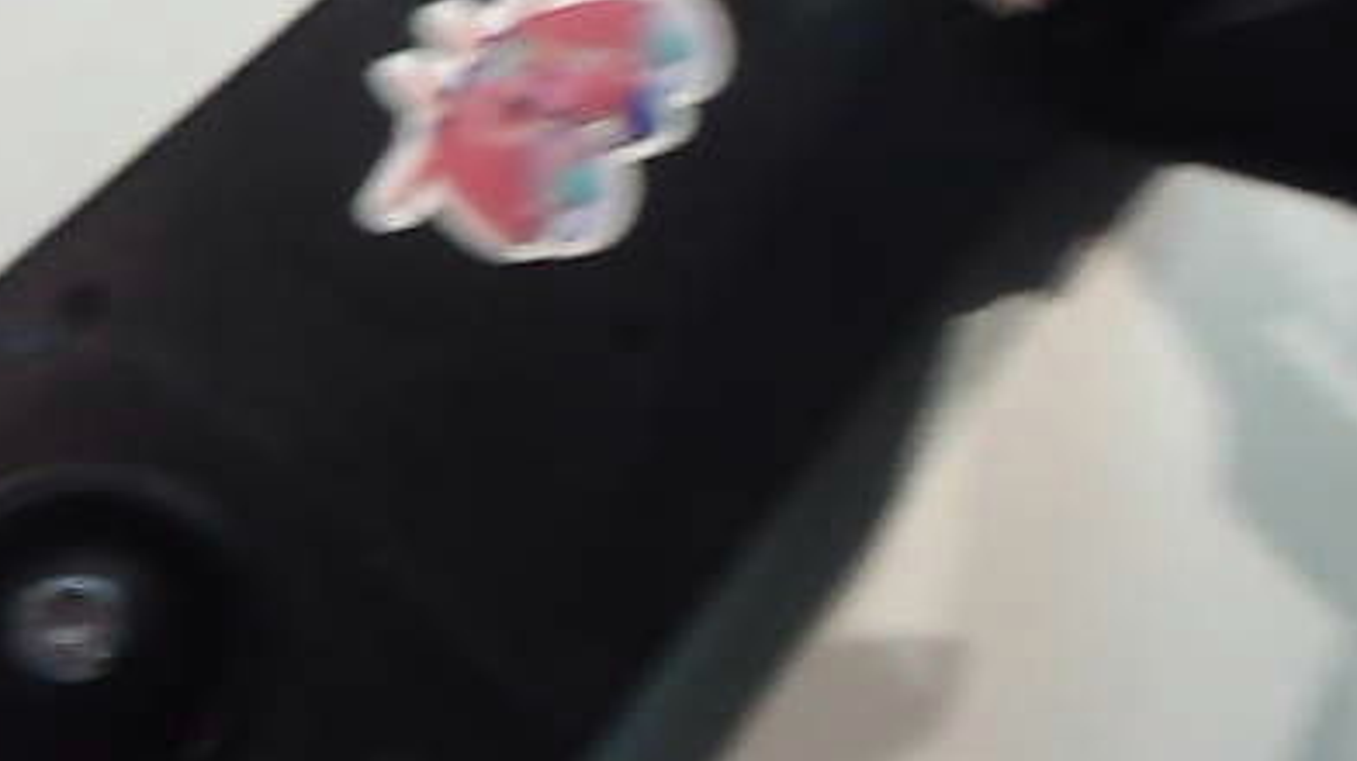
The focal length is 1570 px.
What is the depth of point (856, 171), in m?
0.200
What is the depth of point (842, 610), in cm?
21.5
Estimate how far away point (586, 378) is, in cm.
18.0
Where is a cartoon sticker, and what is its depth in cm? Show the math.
Location: (534, 95)
Edges: (383, 97), (693, 131)
Size in the image = √((693 - 383)² + (131 - 97)²) = 312 px
Real size ≈ 3.8 cm
Distance = focal length × real size / size in the image = 1570 × 3.8 / 312 = 19.1 cm
